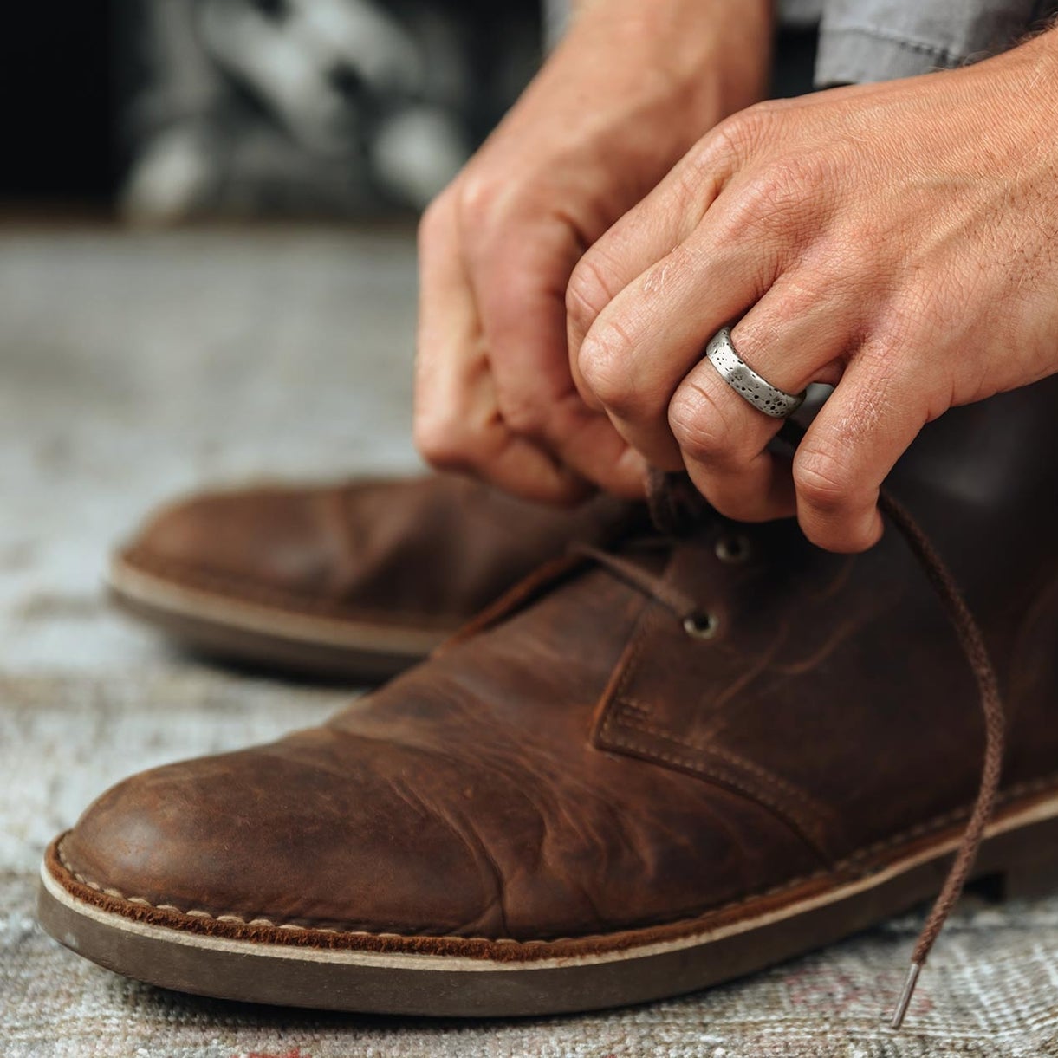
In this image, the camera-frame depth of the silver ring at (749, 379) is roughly 46.9cm.
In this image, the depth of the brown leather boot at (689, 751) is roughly 52.2cm.
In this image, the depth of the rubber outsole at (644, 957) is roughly 49.9cm.
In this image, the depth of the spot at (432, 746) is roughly 51.3cm.
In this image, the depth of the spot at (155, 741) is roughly 63.4cm.
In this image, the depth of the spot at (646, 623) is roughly 53.7cm.
